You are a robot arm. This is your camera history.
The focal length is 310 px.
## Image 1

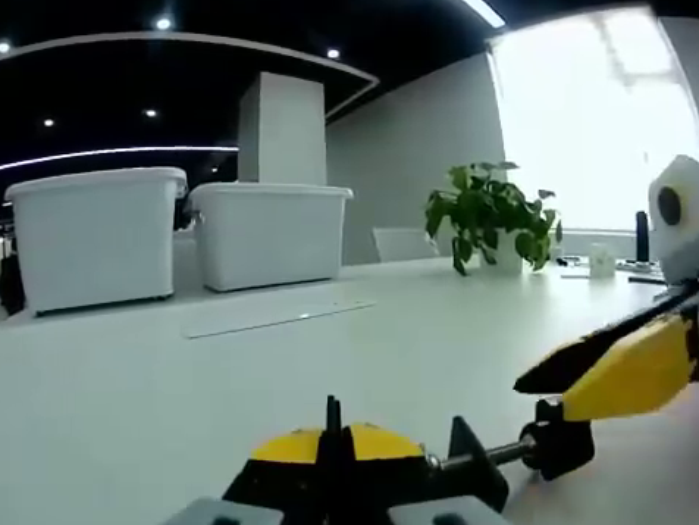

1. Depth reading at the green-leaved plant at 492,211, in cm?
74.5 cm
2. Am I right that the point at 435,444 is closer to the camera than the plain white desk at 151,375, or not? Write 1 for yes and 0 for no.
1
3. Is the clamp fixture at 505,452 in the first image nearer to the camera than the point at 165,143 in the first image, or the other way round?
the clamp fixture at 505,452 in the first image
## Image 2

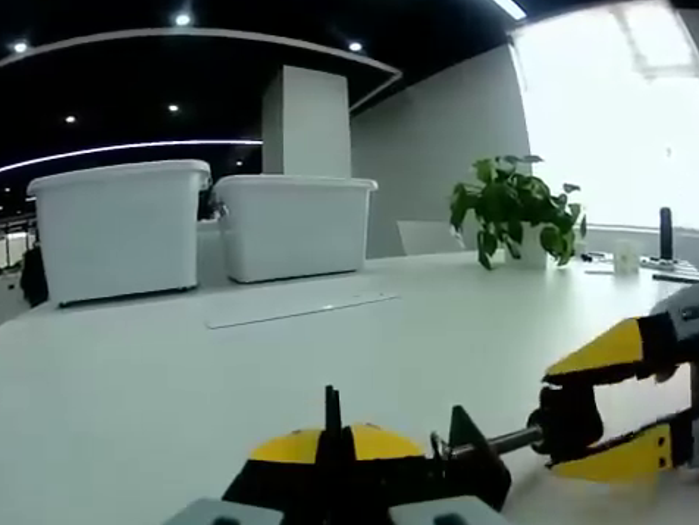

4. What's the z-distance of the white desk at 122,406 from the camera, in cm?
15.4 cm
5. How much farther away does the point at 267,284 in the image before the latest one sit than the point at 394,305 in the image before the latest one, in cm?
23.7 cm
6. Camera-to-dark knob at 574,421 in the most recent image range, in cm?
8.3 cm
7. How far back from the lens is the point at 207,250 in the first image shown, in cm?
65.3 cm
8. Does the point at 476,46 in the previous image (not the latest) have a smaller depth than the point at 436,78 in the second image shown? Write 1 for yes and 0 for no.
1
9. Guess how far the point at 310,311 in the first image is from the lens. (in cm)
46.3 cm
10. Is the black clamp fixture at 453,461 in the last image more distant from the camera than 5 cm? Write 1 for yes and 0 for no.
1
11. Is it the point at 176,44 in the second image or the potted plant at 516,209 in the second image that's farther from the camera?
the point at 176,44 in the second image
